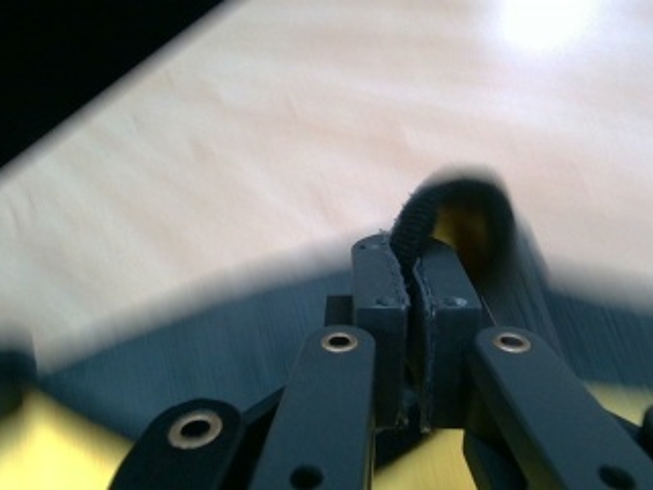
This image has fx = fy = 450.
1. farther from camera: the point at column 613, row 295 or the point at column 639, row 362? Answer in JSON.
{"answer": "point at column 613, row 295"}
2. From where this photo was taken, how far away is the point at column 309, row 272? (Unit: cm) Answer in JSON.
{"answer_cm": 21.0}
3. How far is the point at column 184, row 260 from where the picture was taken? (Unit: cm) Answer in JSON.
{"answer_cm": 24.7}
